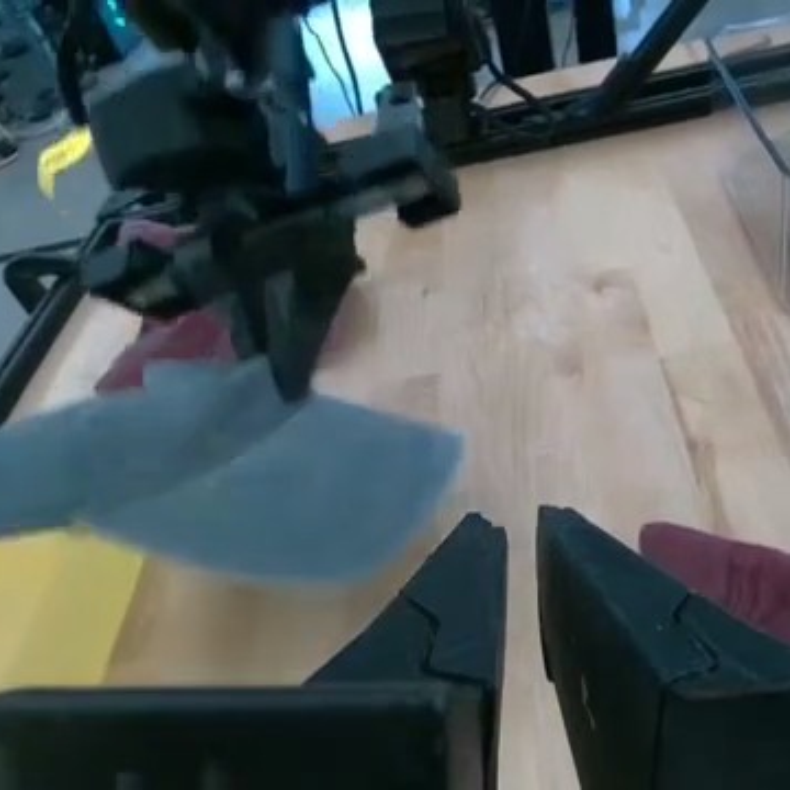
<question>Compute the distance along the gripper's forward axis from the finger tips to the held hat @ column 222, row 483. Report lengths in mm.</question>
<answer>Looks like 154 mm.</answer>
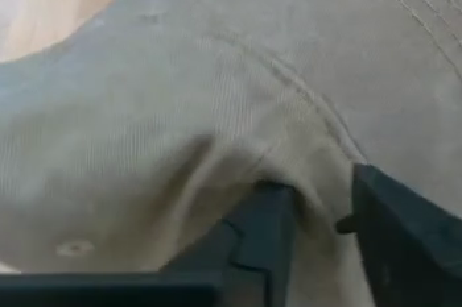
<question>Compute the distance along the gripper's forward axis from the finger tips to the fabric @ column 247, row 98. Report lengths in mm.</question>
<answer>Looks like 8 mm.</answer>
